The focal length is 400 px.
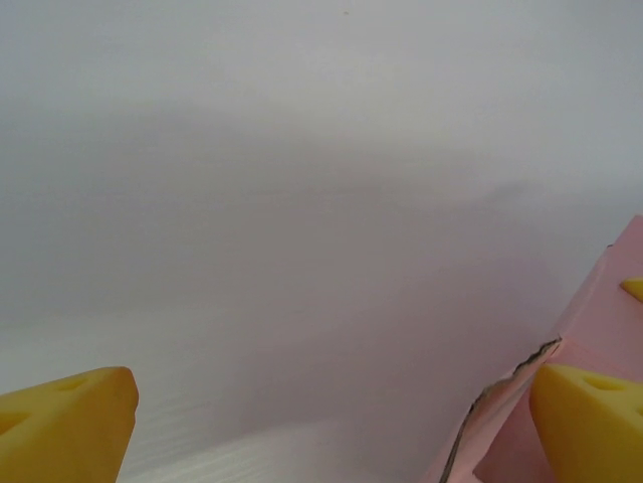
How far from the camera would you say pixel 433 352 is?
0.782 ft

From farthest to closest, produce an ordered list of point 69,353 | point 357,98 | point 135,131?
1. point 357,98
2. point 135,131
3. point 69,353

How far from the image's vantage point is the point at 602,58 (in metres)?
0.419

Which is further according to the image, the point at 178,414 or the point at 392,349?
the point at 392,349

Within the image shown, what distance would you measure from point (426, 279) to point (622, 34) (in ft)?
1.435

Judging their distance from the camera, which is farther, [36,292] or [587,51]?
[587,51]

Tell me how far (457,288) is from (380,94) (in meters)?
0.142

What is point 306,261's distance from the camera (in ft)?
0.715

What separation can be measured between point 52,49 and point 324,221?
0.160 m

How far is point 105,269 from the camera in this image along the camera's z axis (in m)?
0.176

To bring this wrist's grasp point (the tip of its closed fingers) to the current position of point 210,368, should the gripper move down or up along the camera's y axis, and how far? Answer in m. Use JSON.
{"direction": "down", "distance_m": 0.025}

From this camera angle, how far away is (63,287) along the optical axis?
16.7 cm

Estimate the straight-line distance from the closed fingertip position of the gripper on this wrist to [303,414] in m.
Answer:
0.117

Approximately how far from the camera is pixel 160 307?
0.595 ft

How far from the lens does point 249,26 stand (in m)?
0.240

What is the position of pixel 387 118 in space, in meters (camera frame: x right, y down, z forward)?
(0.047, -0.084, 0.269)

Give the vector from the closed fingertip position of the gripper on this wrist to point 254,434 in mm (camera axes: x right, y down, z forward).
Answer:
(-32, 56, 92)

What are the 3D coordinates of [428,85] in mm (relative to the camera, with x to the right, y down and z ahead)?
(83, -117, 294)

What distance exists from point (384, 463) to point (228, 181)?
171 millimetres

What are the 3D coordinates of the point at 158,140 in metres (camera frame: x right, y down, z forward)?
(-0.081, -0.051, 0.199)

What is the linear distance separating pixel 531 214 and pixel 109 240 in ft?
0.965

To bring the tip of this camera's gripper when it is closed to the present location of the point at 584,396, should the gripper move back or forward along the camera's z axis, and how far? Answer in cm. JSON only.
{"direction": "back", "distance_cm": 1.9}

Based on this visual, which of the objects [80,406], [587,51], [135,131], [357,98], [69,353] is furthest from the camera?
[587,51]

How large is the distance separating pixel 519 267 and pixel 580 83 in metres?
0.233

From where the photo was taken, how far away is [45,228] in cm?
16.9

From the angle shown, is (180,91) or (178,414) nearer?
(178,414)

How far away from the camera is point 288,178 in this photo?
22.5 cm
